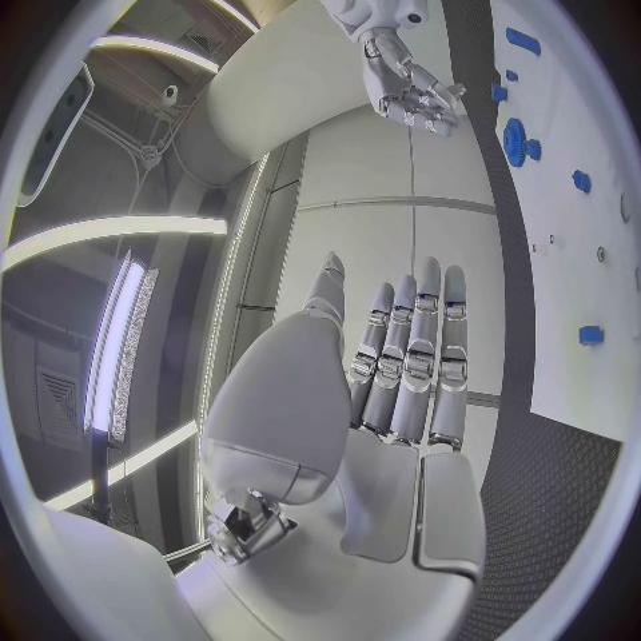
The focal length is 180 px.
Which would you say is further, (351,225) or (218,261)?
(218,261)

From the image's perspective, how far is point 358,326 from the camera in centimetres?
99.4

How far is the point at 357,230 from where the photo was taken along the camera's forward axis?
106.5cm

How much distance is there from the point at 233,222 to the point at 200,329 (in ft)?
3.38

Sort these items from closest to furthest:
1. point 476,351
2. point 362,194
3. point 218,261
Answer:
point 476,351
point 362,194
point 218,261

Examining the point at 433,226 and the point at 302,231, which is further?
the point at 302,231

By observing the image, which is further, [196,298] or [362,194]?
[196,298]

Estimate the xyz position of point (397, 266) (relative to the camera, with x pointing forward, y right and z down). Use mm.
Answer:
(930, 403, -251)

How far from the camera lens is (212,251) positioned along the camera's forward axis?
6.139 feet

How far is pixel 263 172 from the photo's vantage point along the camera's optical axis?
77.97 inches

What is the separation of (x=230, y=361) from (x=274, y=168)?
6.982 ft

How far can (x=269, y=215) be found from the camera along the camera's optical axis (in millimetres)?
2055

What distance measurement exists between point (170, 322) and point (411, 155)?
238.2cm

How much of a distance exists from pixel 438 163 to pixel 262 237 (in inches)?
75.71

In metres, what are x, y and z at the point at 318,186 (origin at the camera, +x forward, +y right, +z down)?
(1.245, -0.042, -0.846)

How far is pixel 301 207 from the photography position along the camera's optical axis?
4.263 ft

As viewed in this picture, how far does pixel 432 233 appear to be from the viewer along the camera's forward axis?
2.784 feet

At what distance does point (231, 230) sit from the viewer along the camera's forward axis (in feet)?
5.83

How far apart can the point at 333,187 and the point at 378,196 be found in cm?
35.9

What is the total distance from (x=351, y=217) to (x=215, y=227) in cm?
141.9

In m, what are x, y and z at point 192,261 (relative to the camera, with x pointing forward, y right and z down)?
(1.814, -1.584, -0.606)

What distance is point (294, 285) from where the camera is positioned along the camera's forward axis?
1.25 metres

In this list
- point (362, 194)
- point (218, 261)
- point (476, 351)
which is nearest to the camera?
point (476, 351)
